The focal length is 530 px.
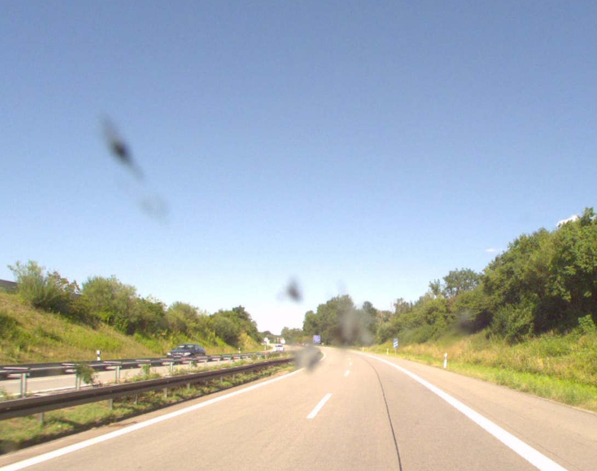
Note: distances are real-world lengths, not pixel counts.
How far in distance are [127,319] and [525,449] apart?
56784mm

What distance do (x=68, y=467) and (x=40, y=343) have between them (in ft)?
121

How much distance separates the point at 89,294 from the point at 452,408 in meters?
53.0

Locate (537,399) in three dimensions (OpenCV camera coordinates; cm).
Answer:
(649, 432, 1314)

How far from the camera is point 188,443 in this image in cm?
867

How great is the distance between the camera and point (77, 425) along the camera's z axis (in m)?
10.8

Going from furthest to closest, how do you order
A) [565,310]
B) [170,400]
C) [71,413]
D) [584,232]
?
1. [565,310]
2. [584,232]
3. [170,400]
4. [71,413]

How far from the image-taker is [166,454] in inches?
311

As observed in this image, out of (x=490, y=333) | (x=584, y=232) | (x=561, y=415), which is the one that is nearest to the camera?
(x=561, y=415)

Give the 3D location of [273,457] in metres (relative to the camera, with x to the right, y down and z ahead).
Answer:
(-0.35, 3.10, 7.22)

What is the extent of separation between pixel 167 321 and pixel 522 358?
5393 cm

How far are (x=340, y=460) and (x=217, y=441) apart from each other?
2.87 metres

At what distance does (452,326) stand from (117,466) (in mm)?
68724

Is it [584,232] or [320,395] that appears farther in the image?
[584,232]

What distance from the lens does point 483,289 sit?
165 ft

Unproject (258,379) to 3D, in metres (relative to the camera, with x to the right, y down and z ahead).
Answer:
(-2.00, 7.21, 26.63)

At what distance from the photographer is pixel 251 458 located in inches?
283

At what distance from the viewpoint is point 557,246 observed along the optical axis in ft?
108

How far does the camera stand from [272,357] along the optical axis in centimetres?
3542

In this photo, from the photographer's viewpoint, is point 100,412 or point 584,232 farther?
point 584,232

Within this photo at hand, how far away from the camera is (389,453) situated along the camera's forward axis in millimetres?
6983

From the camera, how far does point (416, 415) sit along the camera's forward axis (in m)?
11.1

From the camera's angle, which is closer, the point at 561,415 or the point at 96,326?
the point at 561,415
